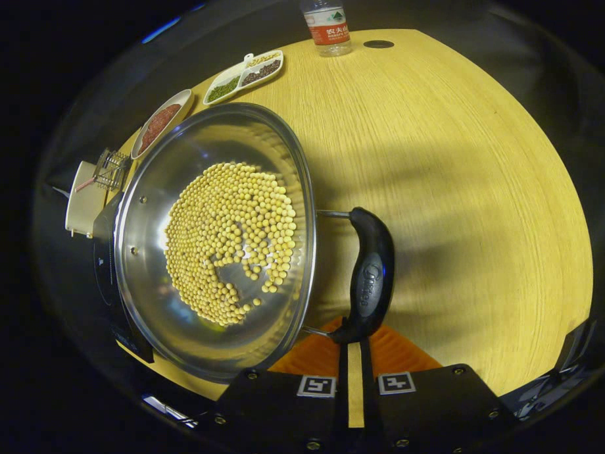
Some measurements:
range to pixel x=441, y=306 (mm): 133
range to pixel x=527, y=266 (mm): 107
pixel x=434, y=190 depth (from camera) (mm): 158
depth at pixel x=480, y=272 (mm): 127
